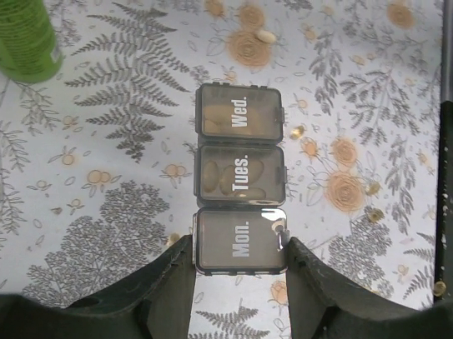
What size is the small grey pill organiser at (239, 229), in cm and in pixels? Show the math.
True span ≈ 8.3 cm
Edges: (240, 273), (243, 86)
Span in pixels = sqrt((243 - 240)^2 + (273 - 86)^2) = 187 px
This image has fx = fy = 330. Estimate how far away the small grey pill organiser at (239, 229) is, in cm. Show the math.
Distance from the camera = focal length * true span / span in pixels = 330 * 8.3 / 187 = 14.6 cm
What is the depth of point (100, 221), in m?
0.248
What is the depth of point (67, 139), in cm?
25.6
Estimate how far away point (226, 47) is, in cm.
32.0
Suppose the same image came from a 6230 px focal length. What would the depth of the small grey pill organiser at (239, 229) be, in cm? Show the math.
Distance from the camera = focal length * true span / span in pixels = 6230 * 8.3 / 187 = 276.5 cm
